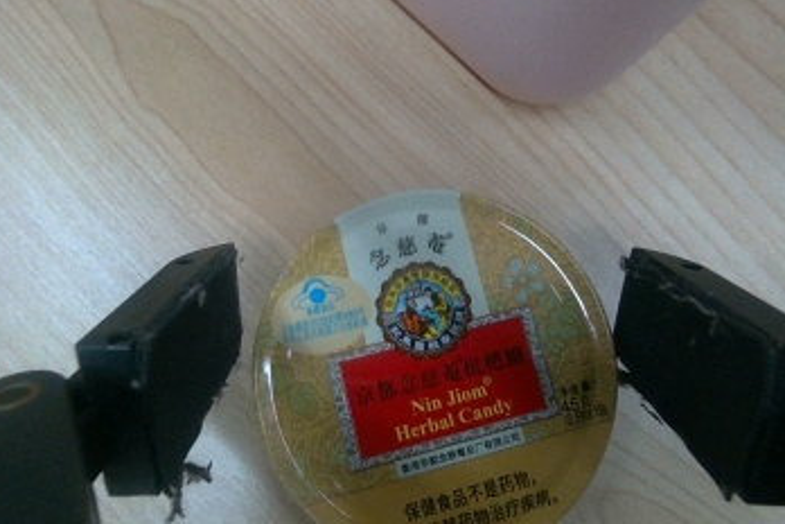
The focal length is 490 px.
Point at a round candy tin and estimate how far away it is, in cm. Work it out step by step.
Pixel: (436, 353)
Opposite edges: (256, 357), (612, 357)
Size in the image = 612 - 256 = 356 px
Real size ≈ 6.8 cm
Distance from the camera = focal length * real size / size in the image = 490 * 6.8 / 356 = 9.4 cm
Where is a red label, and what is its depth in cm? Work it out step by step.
Pixel: (429, 398)
Opposite edges: (350, 412), (535, 364)
Size in the image = sqrt((535 - 350)^2 + (412 - 364)^2) = 191 px
Real size ≈ 3.6 cm
Distance from the camera = focal length * real size / size in the image = 490 * 3.6 / 191 = 9.2 cm
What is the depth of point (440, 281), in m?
0.095
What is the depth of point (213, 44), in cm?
12.4
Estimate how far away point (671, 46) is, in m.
0.132
